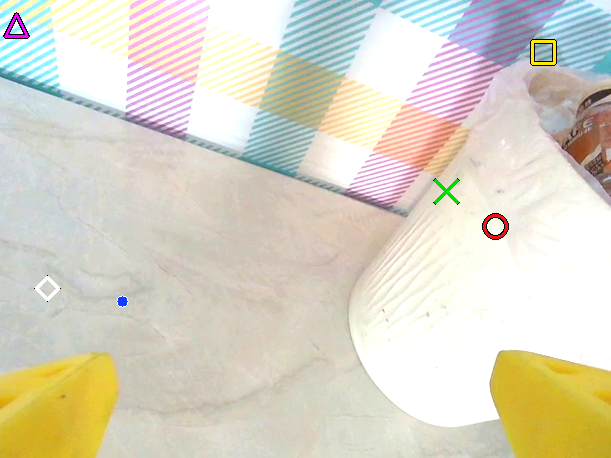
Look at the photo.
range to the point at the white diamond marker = 351mm
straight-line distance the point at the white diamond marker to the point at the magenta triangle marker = 335mm
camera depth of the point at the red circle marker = 254mm
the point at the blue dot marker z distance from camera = 369mm
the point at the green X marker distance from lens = 315mm
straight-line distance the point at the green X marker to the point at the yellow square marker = 261mm
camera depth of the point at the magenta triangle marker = 450mm
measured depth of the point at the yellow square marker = 429mm
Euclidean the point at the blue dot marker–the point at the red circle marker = 338mm
